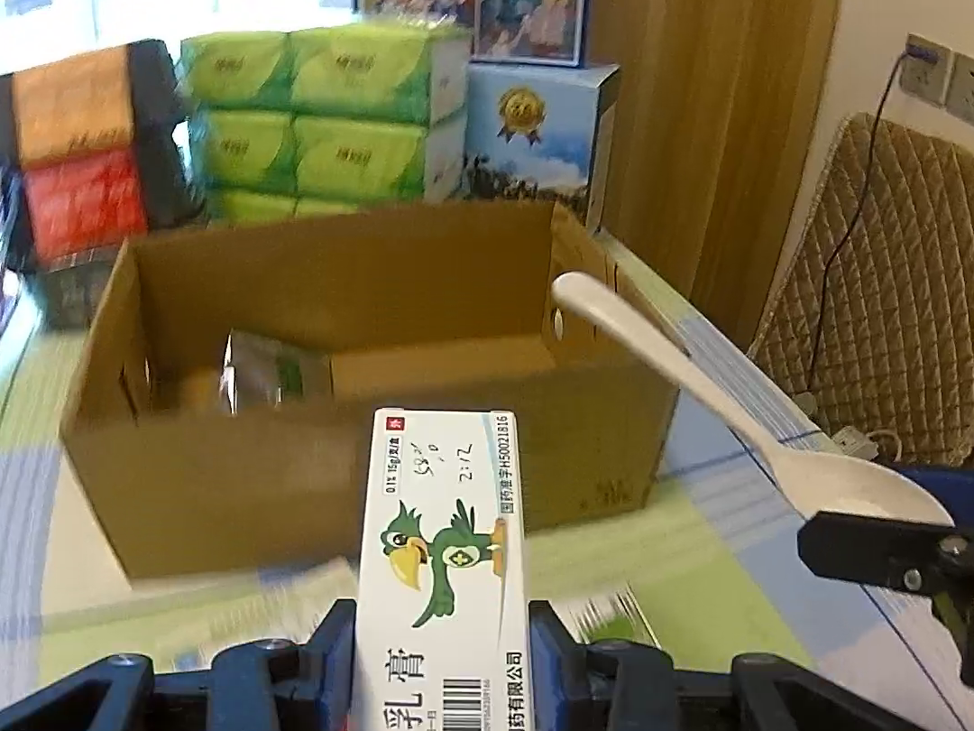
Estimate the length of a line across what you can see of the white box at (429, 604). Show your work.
Actual size ≈ 3.6 cm
Opposite edges: (358, 604), (526, 604)
Apparent size = 526 - 358 = 168 px
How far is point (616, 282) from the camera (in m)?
0.416
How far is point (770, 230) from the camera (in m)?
0.991
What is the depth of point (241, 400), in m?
0.452
